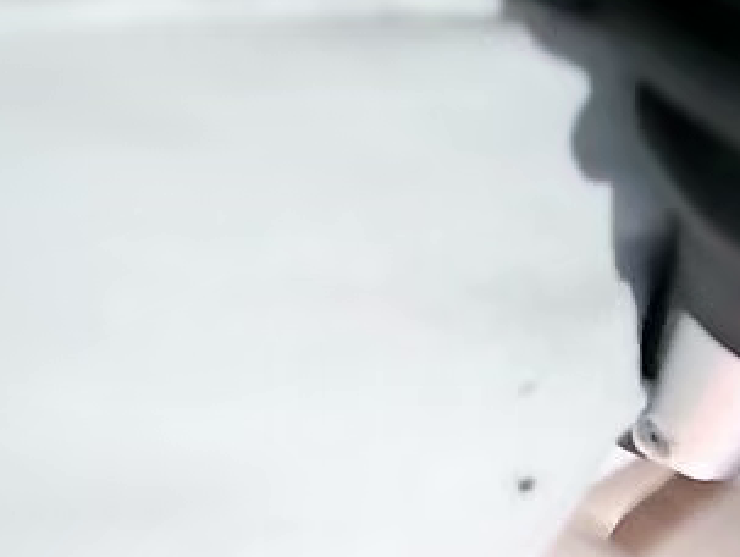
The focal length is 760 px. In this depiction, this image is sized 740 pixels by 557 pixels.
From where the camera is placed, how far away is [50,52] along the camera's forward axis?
0.07 m

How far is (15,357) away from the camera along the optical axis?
7.6 cm

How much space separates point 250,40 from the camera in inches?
3.02

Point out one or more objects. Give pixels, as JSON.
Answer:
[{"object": "white cloth", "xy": [62, 374]}]

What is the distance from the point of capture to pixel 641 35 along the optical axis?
75mm

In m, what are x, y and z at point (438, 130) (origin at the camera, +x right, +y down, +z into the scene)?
(0.008, -0.016, 0.085)

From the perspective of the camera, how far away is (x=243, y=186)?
80 millimetres

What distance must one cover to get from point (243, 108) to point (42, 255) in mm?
23

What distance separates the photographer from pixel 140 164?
0.245 ft

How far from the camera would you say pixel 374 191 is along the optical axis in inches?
3.36

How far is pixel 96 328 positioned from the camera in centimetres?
7.9

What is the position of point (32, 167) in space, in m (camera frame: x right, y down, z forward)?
(-0.029, -0.009, 0.071)

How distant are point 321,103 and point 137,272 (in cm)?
2.5
